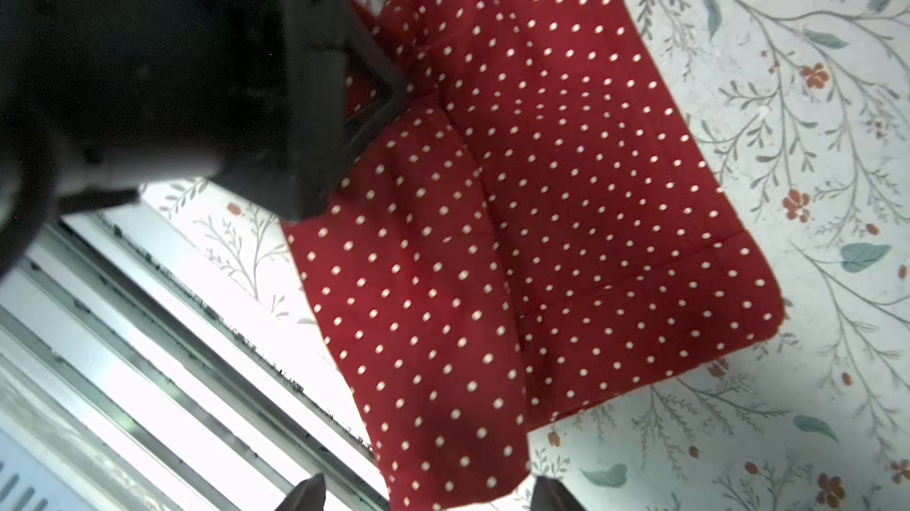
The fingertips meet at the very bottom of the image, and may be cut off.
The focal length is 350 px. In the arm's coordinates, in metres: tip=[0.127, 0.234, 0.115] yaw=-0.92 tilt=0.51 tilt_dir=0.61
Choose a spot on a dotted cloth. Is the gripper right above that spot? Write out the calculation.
Dotted cloth: at (532, 263)
Where the gripper would land: (434, 421)
Offset right in the image ≈ 0.059 m
Offset up in the image ≈ 0.079 m
Image right, in the arm's axes = (cos(yaw), sin(yaw)) = (cos(-0.92), sin(-0.92)) = (0.606, -0.796)
Image up, in the arm's axes = (-sin(yaw), cos(yaw)) = (0.796, 0.606)
Move = offset right * image right + offset up * image up = 0.059 * (0.606, -0.796) + 0.079 * (0.796, 0.606) = (0.099, 0.001) m
Target = tip + move = (0.127, 0.234) + (0.099, 0.001) = (0.226, 0.235) m
Length of the move = sqrt(0.099^2 + 0.001^2) = 0.099 m
Lined up (within 0.02 m)? 0.099 >= 0.02, so no
